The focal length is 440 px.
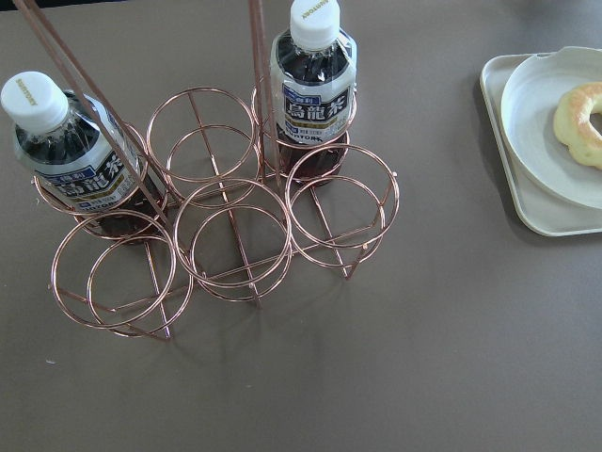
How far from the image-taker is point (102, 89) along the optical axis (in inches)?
19.38

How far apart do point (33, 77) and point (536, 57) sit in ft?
1.608

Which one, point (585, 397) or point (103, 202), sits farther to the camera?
point (585, 397)

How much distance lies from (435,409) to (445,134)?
28.4cm

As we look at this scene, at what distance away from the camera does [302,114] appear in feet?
1.062

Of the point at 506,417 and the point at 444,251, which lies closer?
the point at 506,417

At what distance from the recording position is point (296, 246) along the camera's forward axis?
0.390 meters

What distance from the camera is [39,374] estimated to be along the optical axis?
39.1 cm

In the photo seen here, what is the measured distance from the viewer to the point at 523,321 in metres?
0.417

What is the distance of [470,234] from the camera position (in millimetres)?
445

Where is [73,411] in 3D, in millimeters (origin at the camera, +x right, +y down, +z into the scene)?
(-199, 161, 382)

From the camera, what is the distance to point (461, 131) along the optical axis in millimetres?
484

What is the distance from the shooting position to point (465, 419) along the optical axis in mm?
388

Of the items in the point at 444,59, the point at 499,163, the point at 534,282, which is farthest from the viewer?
the point at 444,59

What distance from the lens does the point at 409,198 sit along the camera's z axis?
0.457m

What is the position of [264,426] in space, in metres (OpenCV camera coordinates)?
(-0.032, 0.172, 0.382)

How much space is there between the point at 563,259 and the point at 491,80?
21.4 cm

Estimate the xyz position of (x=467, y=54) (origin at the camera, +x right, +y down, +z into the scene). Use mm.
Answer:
(197, -207, 519)

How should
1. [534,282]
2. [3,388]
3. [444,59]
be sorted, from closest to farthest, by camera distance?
[3,388], [534,282], [444,59]

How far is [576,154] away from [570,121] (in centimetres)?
3.5

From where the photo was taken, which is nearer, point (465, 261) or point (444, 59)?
point (465, 261)

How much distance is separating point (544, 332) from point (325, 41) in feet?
1.099

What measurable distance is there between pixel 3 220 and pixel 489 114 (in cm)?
52.5
